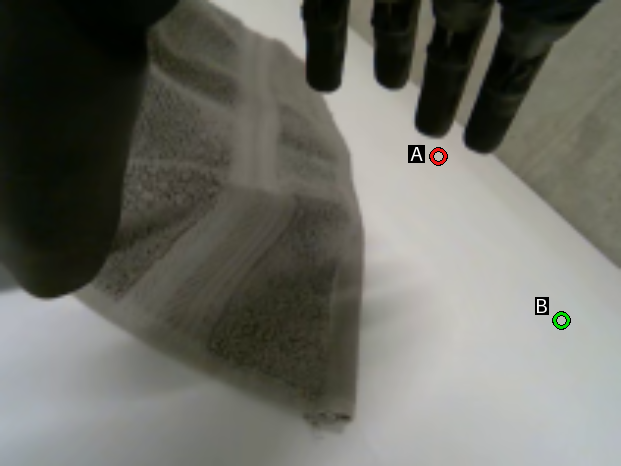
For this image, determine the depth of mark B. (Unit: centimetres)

37.2 centimetres.

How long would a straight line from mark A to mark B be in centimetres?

24.2 centimetres.

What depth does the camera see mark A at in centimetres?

53.3 centimetres.

